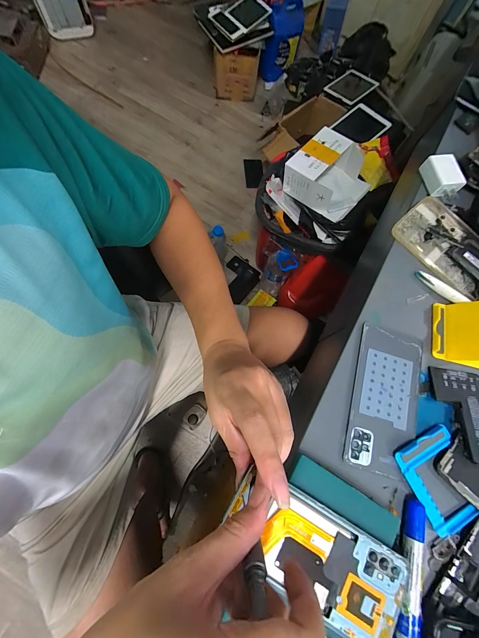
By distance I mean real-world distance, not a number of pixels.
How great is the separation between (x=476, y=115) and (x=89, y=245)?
1.973ft

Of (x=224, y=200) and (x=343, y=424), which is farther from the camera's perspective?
(x=224, y=200)

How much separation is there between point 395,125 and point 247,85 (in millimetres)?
753

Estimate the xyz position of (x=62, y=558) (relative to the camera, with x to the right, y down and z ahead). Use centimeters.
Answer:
(-26.7, 36.1, 39.7)

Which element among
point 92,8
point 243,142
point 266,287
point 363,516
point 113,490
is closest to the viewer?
point 363,516

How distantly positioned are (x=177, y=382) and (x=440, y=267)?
18.17 inches

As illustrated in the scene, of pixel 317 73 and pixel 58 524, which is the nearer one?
pixel 58 524

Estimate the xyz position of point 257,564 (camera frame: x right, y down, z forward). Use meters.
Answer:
(0.011, 0.155, 0.165)

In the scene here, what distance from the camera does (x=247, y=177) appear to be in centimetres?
125.4

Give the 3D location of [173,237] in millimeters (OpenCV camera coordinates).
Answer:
(-86, -106, 343)

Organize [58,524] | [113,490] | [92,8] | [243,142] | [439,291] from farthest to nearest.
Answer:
[92,8]
[243,142]
[113,490]
[58,524]
[439,291]

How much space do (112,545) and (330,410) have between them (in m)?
0.44

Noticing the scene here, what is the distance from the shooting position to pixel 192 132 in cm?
130.7

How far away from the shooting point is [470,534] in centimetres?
25.6

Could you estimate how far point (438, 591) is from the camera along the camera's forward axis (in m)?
0.24

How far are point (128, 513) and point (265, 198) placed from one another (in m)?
0.82

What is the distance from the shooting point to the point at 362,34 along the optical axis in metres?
1.22

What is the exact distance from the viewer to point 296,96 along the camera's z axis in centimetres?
132.5

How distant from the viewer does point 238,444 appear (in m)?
0.25

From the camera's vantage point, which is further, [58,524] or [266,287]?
[266,287]

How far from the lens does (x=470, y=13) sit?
1.63 meters

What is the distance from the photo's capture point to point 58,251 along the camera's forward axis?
0.21 meters

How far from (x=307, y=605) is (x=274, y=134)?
4.530ft
